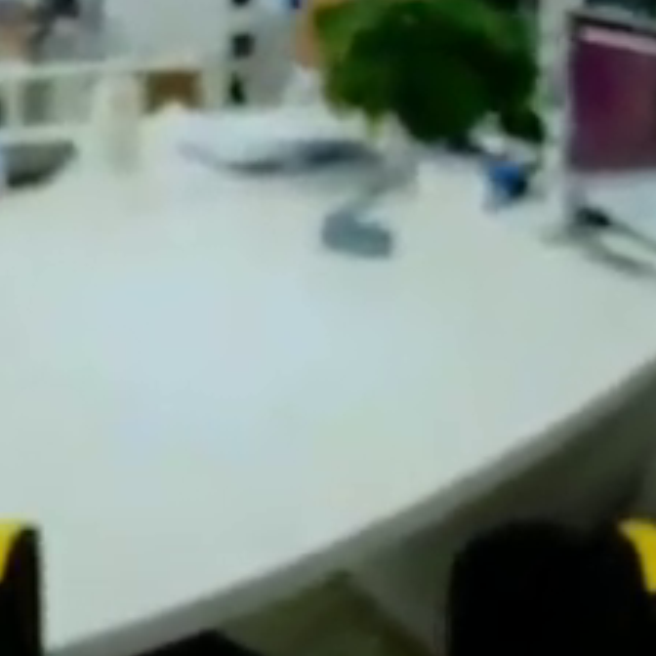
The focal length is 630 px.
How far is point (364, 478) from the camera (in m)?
0.287
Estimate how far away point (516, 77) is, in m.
0.777
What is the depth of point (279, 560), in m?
0.234
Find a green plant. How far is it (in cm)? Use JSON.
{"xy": [437, 62], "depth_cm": 74.5}
